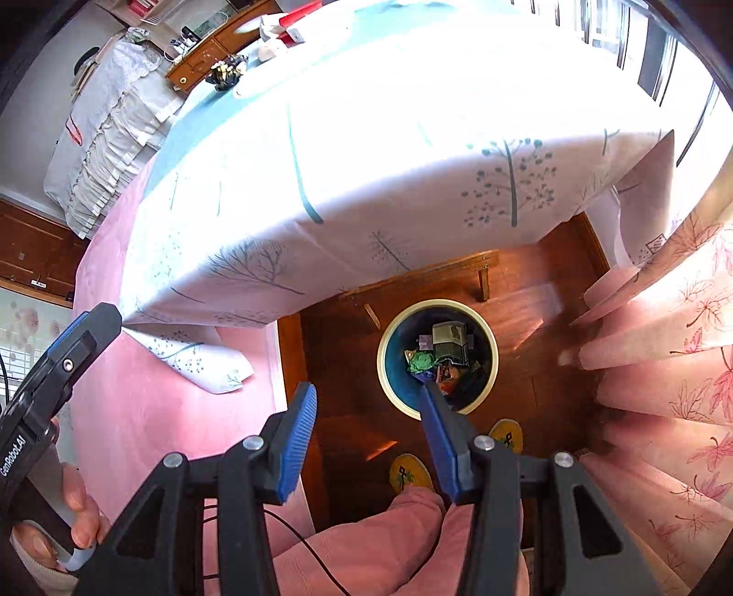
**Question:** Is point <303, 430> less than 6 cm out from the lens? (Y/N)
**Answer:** N

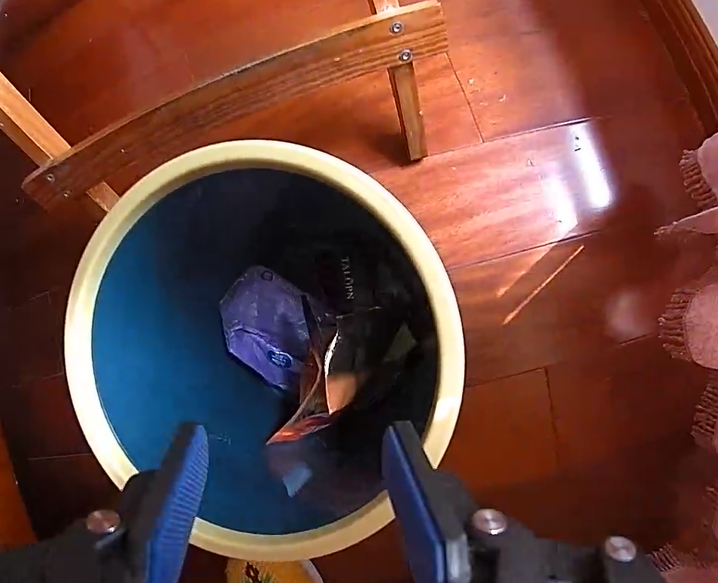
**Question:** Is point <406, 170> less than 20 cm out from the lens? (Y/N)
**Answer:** N

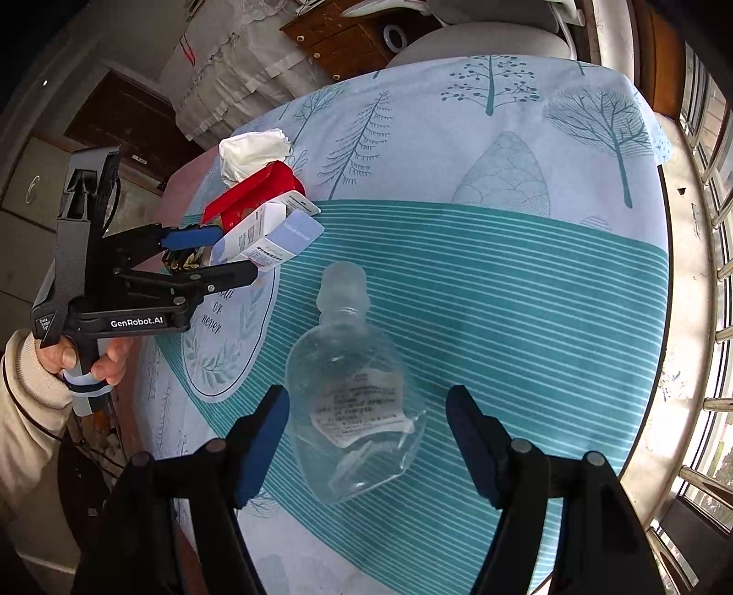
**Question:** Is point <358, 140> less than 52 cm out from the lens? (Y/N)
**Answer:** Y

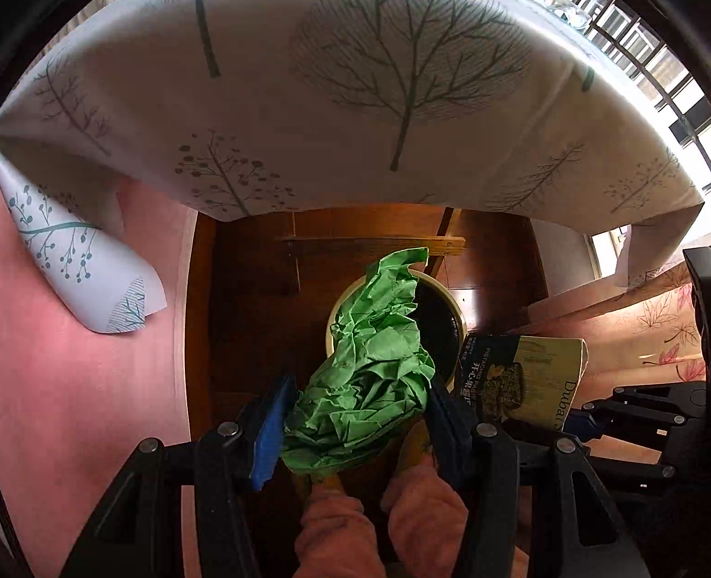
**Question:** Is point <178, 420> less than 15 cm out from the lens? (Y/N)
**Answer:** N

